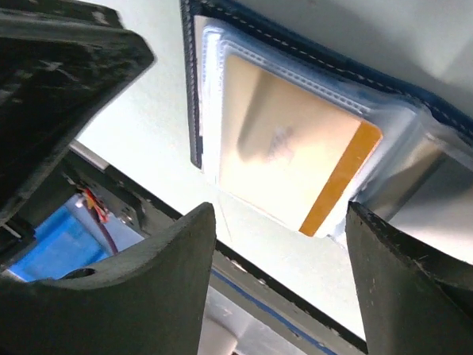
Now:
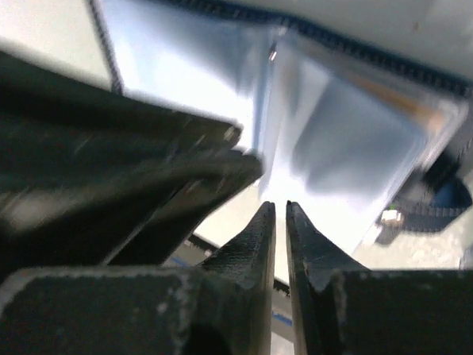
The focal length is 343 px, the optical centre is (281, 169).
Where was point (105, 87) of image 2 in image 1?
moved
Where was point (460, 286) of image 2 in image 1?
on the gripper
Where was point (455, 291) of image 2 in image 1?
on the gripper
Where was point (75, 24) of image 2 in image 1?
[171, 65]
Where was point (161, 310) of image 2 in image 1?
on the gripper
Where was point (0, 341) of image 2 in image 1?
on the gripper
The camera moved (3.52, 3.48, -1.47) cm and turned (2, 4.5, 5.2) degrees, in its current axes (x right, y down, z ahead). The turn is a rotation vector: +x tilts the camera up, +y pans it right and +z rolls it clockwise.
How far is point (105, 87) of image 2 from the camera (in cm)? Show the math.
Match in image 1: it moved, so can't triangulate
Depth ≈ 9.8 cm
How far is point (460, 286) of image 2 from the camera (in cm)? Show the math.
Match in image 1: it moves with the camera, so can't triangulate
Depth ≈ 3.3 cm
